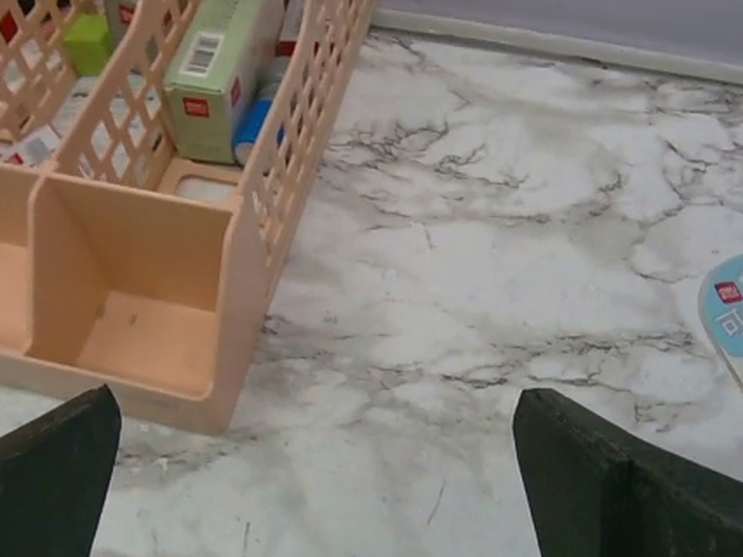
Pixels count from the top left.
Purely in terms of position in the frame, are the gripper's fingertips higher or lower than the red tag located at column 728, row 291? Lower.
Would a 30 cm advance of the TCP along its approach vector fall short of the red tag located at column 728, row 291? No.
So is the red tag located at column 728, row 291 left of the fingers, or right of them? Right.
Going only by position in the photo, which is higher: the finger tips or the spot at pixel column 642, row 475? The finger tips.
